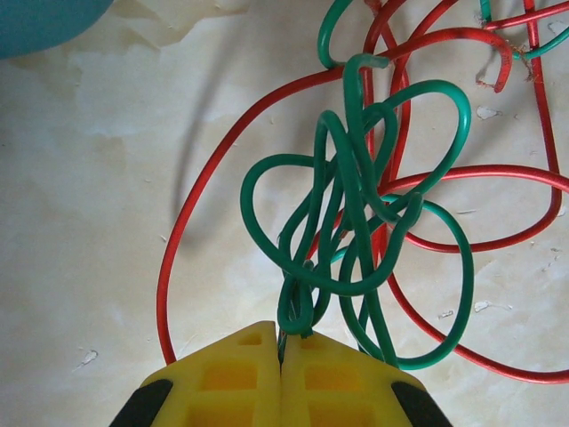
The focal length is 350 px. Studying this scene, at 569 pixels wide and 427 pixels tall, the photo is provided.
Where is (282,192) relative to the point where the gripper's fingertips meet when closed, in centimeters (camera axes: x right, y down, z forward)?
(0.1, -4.3, 3.6)

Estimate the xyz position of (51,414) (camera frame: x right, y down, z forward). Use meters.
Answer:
(-0.078, 0.067, 0.118)

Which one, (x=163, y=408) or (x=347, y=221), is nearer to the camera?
(x=163, y=408)

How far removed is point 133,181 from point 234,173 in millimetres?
35

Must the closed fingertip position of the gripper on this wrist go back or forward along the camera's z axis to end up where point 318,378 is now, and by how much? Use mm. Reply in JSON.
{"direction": "back", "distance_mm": 22}

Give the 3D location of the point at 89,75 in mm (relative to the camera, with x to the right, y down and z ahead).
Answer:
(-64, -48, 117)

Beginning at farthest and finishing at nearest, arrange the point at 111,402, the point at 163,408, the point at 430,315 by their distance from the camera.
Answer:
the point at 430,315, the point at 111,402, the point at 163,408

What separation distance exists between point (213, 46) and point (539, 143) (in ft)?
0.462

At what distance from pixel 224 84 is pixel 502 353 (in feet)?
0.522

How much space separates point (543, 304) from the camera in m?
0.152

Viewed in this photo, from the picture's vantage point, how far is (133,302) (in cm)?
12.2

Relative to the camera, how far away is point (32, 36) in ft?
0.318

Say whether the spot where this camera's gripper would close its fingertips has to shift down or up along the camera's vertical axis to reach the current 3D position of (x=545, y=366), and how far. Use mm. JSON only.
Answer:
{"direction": "down", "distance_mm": 32}

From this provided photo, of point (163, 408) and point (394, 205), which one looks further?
point (394, 205)

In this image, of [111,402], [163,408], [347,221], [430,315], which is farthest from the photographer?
[430,315]

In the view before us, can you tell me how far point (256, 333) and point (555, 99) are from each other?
16.2 centimetres

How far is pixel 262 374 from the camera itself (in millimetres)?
67

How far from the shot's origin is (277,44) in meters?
0.128

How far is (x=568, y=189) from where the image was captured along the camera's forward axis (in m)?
0.141

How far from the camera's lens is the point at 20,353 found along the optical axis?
11.6 centimetres

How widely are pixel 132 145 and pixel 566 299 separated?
0.192 meters

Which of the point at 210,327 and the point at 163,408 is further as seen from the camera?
the point at 210,327

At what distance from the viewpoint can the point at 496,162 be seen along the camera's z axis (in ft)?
0.478

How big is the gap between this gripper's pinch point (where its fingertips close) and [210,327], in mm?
42

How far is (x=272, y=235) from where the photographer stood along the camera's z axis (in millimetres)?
130

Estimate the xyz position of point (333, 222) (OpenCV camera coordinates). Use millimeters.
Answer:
(13, 2, 84)

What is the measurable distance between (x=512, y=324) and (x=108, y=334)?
163mm
